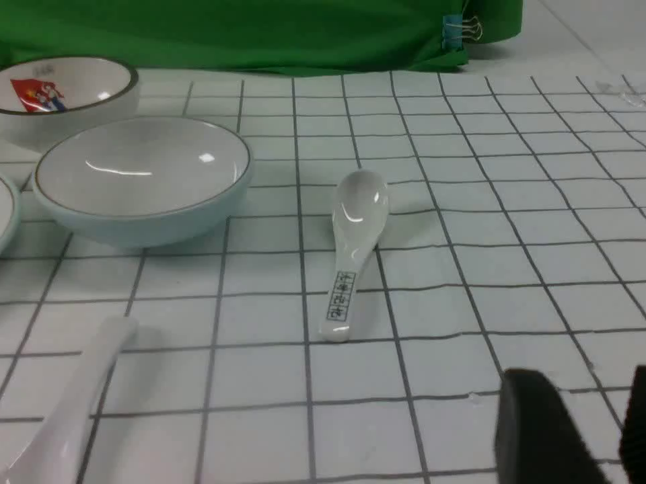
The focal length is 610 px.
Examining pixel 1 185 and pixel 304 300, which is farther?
pixel 1 185

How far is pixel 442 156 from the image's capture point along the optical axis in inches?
19.29

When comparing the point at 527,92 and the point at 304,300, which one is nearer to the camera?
the point at 304,300

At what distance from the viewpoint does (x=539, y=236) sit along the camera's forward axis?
0.399 metres

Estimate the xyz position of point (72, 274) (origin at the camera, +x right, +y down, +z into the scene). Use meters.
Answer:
(-0.145, 0.019, 0.367)

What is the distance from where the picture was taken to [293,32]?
24.30 inches

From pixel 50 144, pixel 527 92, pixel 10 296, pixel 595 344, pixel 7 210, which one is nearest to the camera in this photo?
pixel 595 344

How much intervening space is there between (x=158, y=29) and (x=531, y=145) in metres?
0.370

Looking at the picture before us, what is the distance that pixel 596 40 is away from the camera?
29.13 inches

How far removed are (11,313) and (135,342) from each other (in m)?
0.073

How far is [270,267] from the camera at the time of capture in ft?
1.220

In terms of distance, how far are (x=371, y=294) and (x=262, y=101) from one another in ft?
0.936

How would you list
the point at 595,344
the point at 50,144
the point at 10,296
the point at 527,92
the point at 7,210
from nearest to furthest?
the point at 595,344
the point at 10,296
the point at 7,210
the point at 50,144
the point at 527,92

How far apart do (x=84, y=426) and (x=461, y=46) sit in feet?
1.728

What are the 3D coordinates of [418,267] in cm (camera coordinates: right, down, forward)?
(5.9, 1.6, 37.3)

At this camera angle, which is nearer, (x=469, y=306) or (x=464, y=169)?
(x=469, y=306)

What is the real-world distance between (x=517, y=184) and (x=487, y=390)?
209mm

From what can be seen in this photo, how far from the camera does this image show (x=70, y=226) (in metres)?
0.353

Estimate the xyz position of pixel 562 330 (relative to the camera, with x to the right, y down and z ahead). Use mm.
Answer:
(131, 49, 327)

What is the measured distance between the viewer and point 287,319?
33.5cm

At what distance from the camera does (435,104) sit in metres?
0.575

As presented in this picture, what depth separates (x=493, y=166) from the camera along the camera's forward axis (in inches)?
18.81

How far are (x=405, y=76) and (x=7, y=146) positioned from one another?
0.370 m
